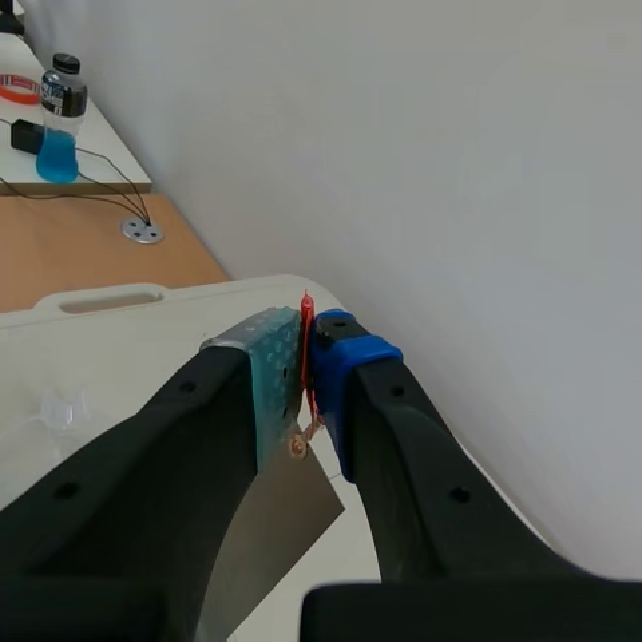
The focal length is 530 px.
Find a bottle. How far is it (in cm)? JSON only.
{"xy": [63, 87], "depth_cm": 85.9}
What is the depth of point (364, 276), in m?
0.763
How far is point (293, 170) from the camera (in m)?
0.815
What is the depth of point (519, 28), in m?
0.538
